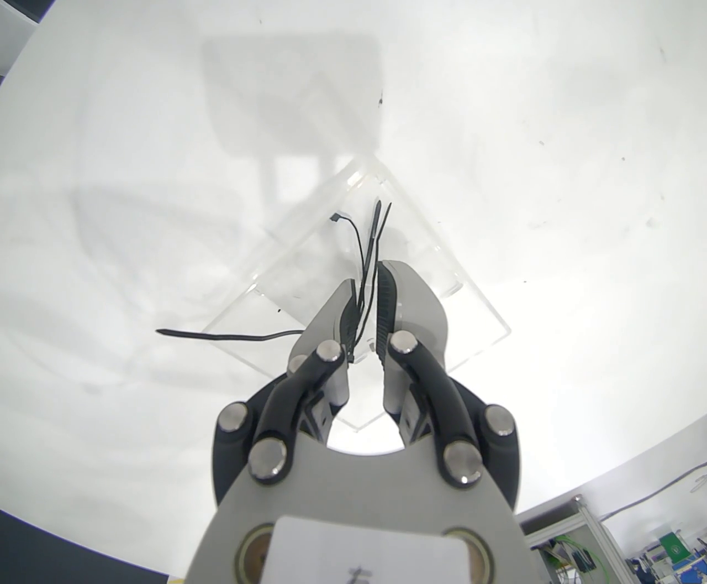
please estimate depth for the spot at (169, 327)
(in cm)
Roughly 14.4 centimeters
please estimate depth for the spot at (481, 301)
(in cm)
Roughly 16.3 centimeters
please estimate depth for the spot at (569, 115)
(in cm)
Roughly 11.9 centimeters
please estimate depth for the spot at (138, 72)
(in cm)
Roughly 9.1 centimeters
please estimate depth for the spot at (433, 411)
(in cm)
Roughly 6.8 centimeters
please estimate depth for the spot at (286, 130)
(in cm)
Roughly 10.8 centimeters
